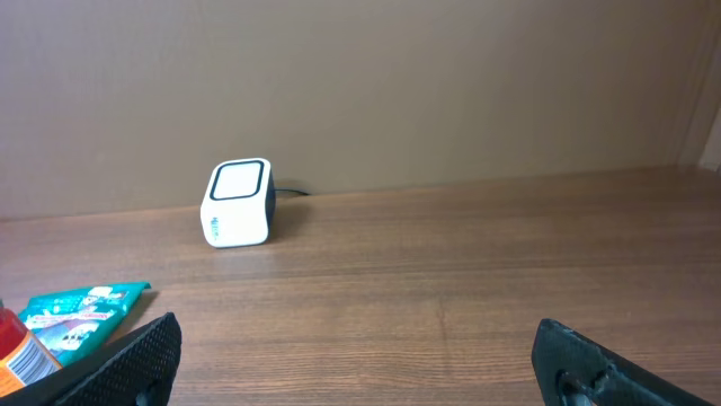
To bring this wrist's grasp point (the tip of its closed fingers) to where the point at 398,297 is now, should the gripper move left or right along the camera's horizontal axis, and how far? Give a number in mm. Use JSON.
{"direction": "right", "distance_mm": 44}

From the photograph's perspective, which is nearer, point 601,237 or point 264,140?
point 601,237

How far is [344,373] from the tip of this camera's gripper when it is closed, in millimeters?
237

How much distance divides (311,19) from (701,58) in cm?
57.6

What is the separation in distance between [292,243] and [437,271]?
0.203 m

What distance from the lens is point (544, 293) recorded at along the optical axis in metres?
0.368

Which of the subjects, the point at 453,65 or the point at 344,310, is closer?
the point at 344,310

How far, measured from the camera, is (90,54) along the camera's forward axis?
54.7 centimetres

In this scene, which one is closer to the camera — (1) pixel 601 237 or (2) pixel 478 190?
(1) pixel 601 237

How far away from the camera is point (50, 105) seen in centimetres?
58.3

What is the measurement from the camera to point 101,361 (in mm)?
68

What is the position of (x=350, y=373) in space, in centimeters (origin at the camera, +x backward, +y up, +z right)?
(-30.5, -14.4, -0.5)

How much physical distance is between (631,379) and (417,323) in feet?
0.978

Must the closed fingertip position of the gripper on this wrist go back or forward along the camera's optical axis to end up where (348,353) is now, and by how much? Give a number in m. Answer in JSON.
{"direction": "forward", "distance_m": 0.228}

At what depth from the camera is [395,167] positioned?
0.619m

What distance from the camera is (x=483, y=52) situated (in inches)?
21.14

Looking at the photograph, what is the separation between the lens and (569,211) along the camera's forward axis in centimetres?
50.9

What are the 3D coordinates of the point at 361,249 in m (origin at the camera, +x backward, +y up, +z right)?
(-0.473, -0.062, 0.005)

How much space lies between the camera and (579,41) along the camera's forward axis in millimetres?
528

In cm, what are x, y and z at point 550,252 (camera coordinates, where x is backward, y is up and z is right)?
(-43.0, -5.9, 22.8)

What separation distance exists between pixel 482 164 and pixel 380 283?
0.318m

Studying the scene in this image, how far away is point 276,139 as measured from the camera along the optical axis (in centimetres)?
60.2

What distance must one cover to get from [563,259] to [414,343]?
8.38 inches

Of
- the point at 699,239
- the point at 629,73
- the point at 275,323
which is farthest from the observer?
the point at 629,73

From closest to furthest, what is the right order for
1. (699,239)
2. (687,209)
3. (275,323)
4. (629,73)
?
(275,323), (699,239), (687,209), (629,73)

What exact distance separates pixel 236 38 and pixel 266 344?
43.0 cm

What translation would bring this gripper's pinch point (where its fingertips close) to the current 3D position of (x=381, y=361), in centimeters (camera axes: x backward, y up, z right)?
(-21.8, -10.2, 2.1)
